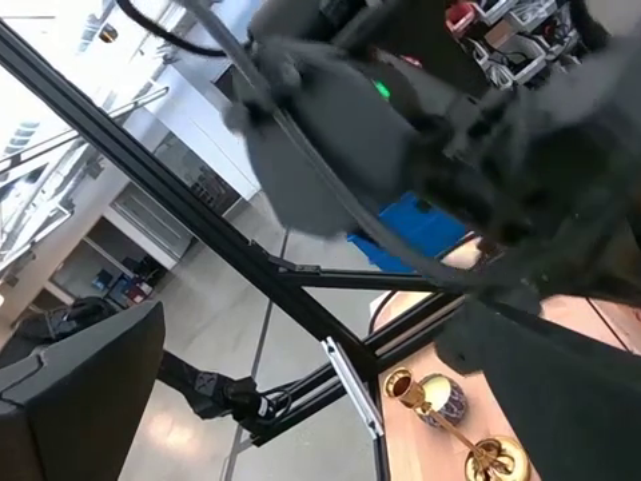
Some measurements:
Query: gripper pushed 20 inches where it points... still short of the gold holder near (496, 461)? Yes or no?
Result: no
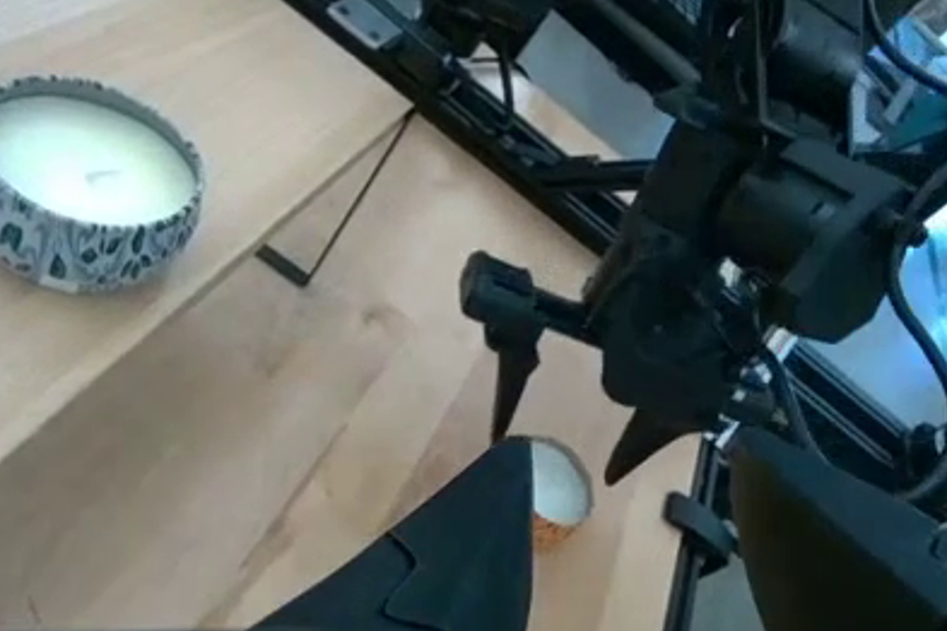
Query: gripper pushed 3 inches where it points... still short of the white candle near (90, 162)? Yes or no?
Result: yes
